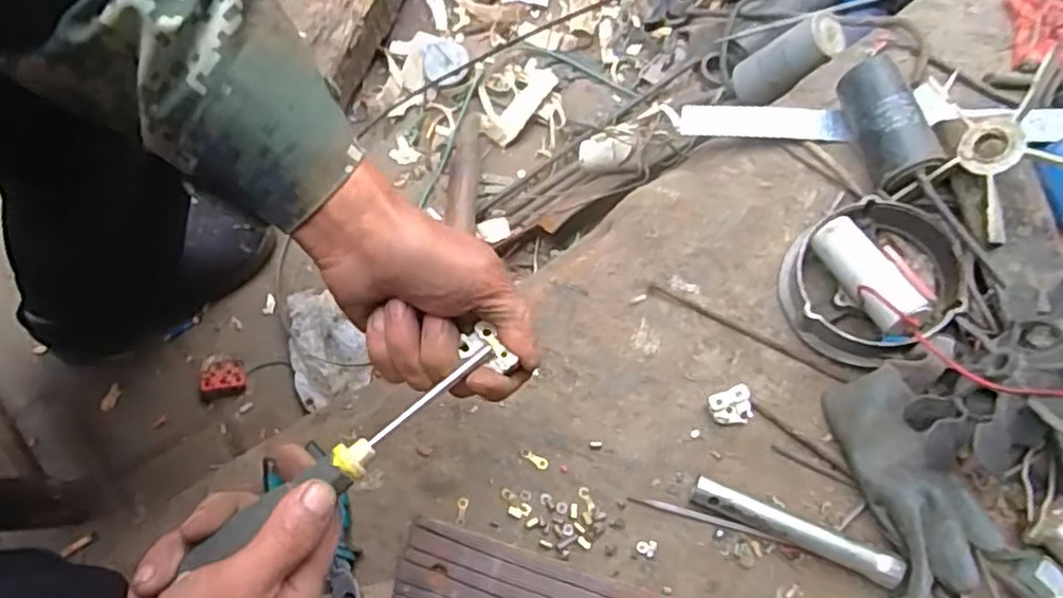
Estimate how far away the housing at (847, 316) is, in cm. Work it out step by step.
Endpoints: (791, 330), (947, 232)
Physical span ≈ 14.6 cm
Apparent span = √((947 - 791)² + (330 - 232)²) = 184 px
Focal length ≈ 690 px
Distance from the camera = focal length × physical span / apparent span = 690 × 14.6 / 184 = 54.8 cm
